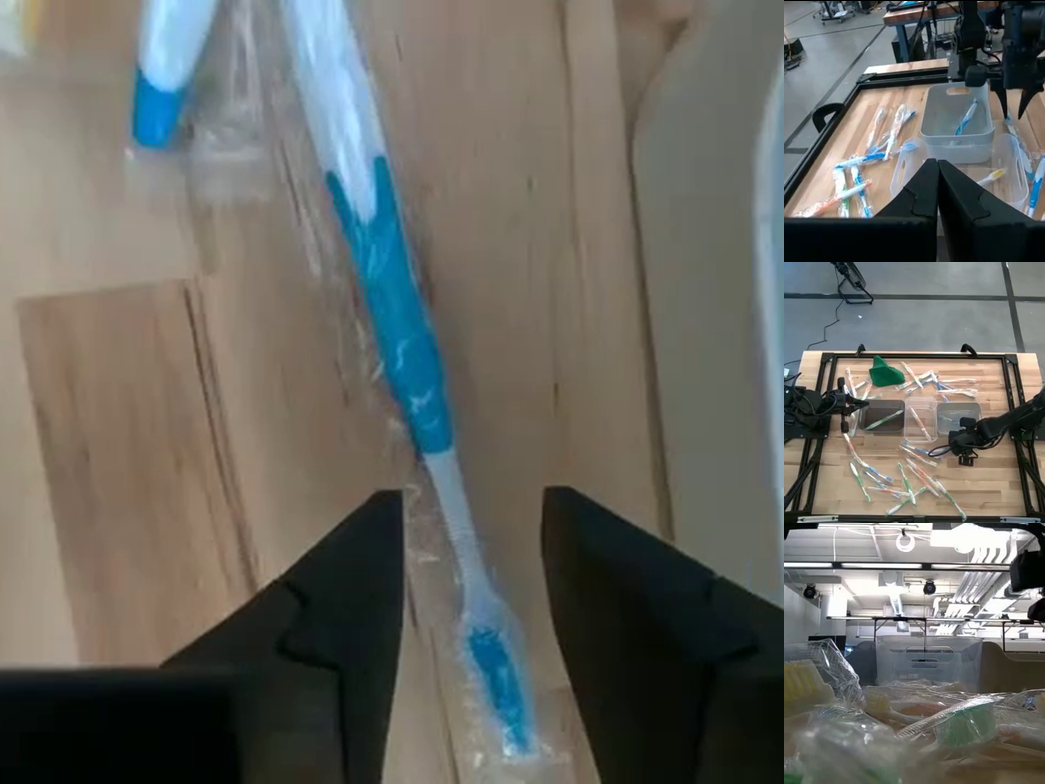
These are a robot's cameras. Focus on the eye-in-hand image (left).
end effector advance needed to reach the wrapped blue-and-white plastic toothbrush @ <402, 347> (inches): 1.5
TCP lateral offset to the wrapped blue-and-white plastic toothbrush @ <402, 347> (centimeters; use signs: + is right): -1.4
